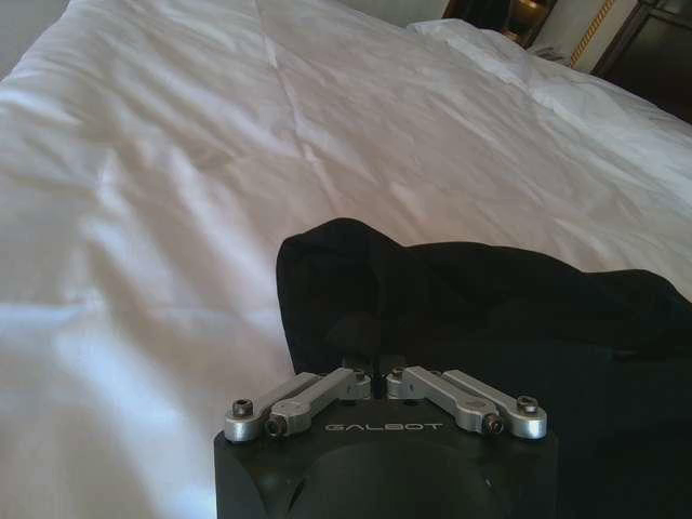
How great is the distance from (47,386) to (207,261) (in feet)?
0.399

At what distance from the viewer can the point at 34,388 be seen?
200mm

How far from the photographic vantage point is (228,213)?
338mm

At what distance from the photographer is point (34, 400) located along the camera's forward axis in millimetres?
196

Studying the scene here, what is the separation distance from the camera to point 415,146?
24.24 inches

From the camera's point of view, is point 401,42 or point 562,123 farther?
point 401,42

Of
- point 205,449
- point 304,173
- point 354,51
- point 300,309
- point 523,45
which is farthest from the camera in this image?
point 523,45

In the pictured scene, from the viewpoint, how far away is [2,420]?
186 millimetres

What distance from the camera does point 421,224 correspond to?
439mm

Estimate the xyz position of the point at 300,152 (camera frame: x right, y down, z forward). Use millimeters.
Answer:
(-54, -124, 468)

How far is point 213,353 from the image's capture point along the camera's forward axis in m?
0.243

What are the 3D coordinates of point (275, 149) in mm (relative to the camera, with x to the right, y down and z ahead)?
(-80, -126, 461)

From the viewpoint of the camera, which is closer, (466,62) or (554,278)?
(554,278)

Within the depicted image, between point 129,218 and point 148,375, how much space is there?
0.132m

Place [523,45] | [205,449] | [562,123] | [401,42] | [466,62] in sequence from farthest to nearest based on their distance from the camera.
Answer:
[523,45]
[466,62]
[401,42]
[562,123]
[205,449]

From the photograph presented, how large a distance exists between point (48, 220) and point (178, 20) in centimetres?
59.6

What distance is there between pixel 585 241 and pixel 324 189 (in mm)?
395

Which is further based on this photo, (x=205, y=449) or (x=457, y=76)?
(x=457, y=76)

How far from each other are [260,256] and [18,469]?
0.181 meters

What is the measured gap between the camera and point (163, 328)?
0.245 metres

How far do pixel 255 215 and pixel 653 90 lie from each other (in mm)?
2242

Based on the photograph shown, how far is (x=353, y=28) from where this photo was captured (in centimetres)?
106.5

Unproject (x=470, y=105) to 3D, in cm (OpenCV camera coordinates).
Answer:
(25.2, -33.3, 87.8)
